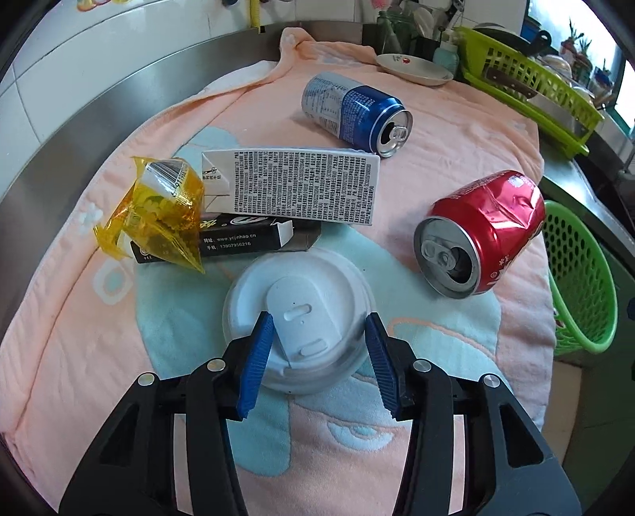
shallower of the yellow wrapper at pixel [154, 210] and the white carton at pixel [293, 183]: the yellow wrapper
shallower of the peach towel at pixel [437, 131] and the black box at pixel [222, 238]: the black box
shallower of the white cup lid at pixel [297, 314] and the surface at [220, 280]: the white cup lid at pixel [297, 314]
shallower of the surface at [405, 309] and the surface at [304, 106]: the surface at [405, 309]
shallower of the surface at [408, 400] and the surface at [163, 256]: the surface at [408, 400]
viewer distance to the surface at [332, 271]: 13.9 centimeters
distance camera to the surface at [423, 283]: 15.5 centimeters
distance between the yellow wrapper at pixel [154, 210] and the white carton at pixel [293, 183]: 7.6 centimeters
